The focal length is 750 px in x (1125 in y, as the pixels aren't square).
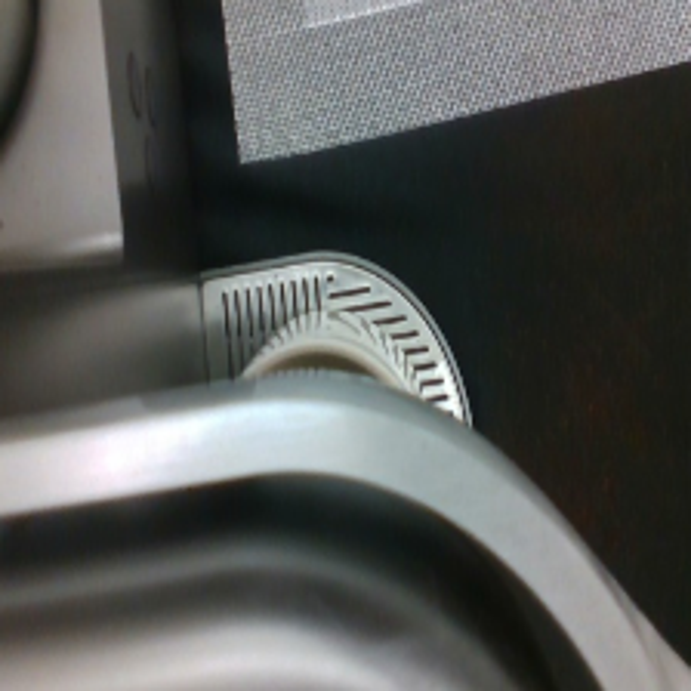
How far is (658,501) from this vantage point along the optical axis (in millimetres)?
398

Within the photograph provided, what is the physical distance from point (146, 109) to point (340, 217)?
11.6 cm

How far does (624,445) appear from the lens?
0.397 metres

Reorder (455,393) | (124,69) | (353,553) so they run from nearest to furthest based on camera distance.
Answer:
(353,553), (124,69), (455,393)

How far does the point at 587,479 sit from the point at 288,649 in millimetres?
331

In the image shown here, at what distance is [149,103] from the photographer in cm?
30.9

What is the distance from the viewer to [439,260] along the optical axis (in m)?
0.392

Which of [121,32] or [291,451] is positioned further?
[121,32]

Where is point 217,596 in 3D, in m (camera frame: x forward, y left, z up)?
(0.098, 0.018, -0.021)

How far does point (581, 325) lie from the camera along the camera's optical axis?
0.394 metres

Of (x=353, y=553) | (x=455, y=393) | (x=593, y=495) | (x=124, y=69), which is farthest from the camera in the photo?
(x=593, y=495)

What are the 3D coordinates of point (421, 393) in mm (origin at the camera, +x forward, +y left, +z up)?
(371, -32, -15)

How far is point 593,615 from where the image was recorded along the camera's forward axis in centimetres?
10.7

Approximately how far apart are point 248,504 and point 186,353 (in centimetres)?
25.3

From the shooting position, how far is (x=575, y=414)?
0.396 m

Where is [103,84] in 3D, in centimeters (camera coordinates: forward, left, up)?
(25.7, 8.5, 5.9)

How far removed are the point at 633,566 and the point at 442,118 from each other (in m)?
0.185

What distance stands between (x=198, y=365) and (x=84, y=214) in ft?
0.384

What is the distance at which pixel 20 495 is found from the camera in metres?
0.107

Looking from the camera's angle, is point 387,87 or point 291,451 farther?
point 387,87

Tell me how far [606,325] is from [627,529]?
0.236 feet

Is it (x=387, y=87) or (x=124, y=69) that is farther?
(x=387, y=87)

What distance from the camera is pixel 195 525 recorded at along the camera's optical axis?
108 millimetres
